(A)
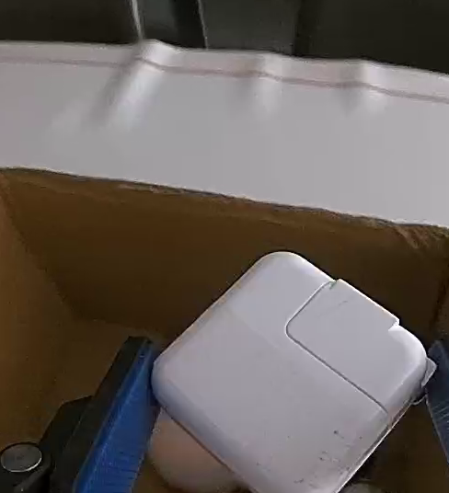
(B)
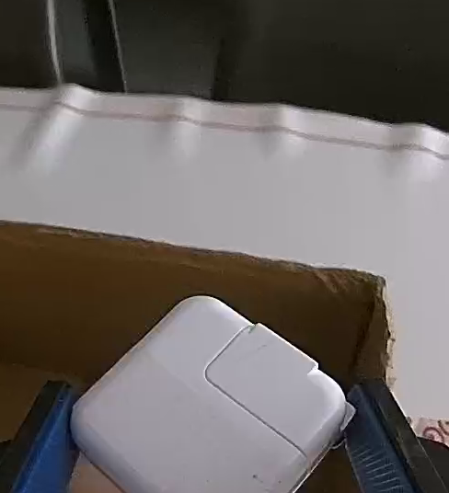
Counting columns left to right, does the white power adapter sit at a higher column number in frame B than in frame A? No
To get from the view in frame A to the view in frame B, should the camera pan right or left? Right
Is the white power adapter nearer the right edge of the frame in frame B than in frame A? No
